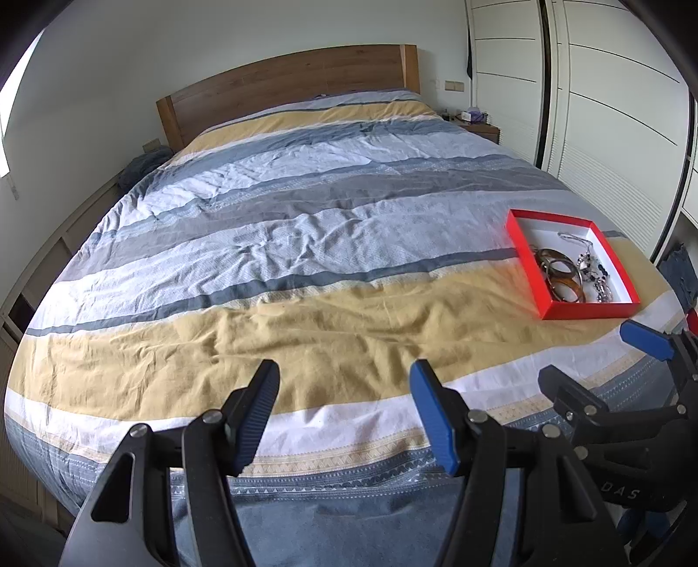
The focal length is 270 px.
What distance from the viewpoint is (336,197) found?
531mm

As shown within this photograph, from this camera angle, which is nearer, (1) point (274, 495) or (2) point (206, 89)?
(1) point (274, 495)

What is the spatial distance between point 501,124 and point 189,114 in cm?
220.4

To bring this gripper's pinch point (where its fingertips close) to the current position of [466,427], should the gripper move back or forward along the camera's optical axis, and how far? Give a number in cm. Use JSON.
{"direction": "back", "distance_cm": 5.8}

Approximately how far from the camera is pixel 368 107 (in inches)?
48.81

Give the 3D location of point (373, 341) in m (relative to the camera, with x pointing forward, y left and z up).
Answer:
(0.283, -0.030, -0.051)

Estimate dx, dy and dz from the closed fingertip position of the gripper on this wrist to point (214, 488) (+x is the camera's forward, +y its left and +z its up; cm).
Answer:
(-8.4, 3.2, -1.3)

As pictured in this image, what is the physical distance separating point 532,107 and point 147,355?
1983 millimetres

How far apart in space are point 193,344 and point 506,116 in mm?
2069

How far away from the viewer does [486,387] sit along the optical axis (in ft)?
0.758

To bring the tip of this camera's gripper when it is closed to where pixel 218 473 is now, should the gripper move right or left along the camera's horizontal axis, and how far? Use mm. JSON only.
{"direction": "left", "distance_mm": 33}

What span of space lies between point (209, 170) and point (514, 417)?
116.4cm

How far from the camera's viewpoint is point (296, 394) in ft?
0.810

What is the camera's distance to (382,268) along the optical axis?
0.370 metres

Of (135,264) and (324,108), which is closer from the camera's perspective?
(135,264)

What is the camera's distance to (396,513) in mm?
149

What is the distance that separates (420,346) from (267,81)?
6.211 ft

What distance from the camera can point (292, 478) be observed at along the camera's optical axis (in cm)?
18.1

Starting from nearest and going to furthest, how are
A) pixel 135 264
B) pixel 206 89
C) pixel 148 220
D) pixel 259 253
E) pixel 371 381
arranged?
1. pixel 371 381
2. pixel 259 253
3. pixel 135 264
4. pixel 148 220
5. pixel 206 89

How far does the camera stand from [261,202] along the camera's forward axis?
56.4cm

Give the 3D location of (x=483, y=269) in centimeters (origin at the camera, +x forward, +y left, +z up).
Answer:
(34.4, -19.6, 3.5)

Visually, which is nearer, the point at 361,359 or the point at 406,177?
the point at 361,359

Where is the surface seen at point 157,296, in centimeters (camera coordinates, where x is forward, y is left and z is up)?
(38.0, 32.5, -0.5)

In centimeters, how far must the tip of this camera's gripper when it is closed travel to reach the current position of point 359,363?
14.1

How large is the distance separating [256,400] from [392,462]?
0.157 m

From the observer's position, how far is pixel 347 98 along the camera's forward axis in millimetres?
1297

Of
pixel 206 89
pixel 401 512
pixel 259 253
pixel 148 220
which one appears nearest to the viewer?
pixel 401 512
